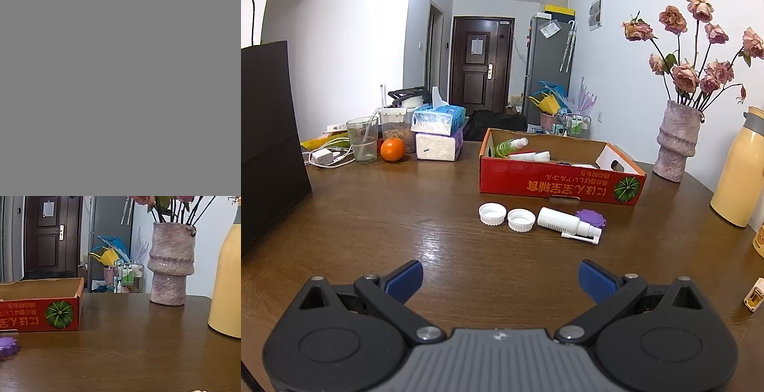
Q: Give me the depth of the purple lid seen at (4, 346).
A: I'd estimate 0.38 m.
Q: is the red cardboard box seen at (11, 318) behind the point at (216, 241) depth-wise
Reply YES or NO.
A: NO
Q: What's the z-distance of the point at (40, 275) from the camera?
A: About 1.96 m from the camera.
Q: If you measured straight from the purple lid seen at (4, 346) to the red cardboard box seen at (11, 318) with a ruler, what would you get?
A: Just about 0.10 m.
